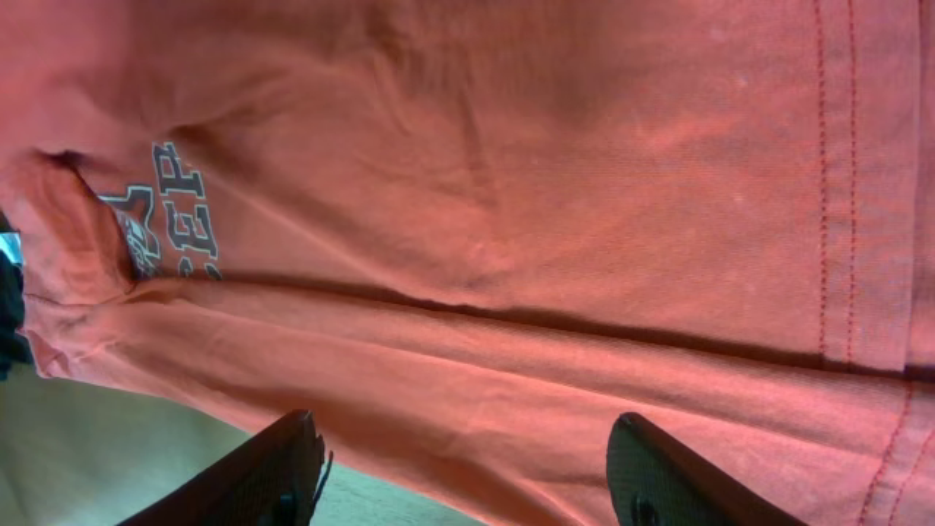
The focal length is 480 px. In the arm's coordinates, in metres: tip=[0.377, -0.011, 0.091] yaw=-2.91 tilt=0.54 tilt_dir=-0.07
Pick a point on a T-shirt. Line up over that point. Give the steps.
T-shirt: at (472, 225)
Going straight down, the gripper lands at: (596, 292)
Offset right in the image ≈ -0.053 m
Offset up in the image ≈ 0.020 m
Image right, in the arm's axes = (cos(yaw), sin(yaw)) = (cos(-2.91), sin(-2.91)) = (-0.973, -0.230)
Image up, in the arm's axes = (-sin(yaw), cos(yaw)) = (0.230, -0.973)
Move = offset right × image right + offset up × image up = -0.053 × (-0.973, -0.230) + 0.020 × (0.230, -0.973) = (0.056, -0.007) m
Target = tip + move = (0.377, -0.011) + (0.056, -0.007) = (0.433, -0.018) m
Distance to move = √(0.056² + (-0.007)²) = 0.056 m
Lined up before the move (within 0.02 m)? 0.056 ≥ 0.02, so no
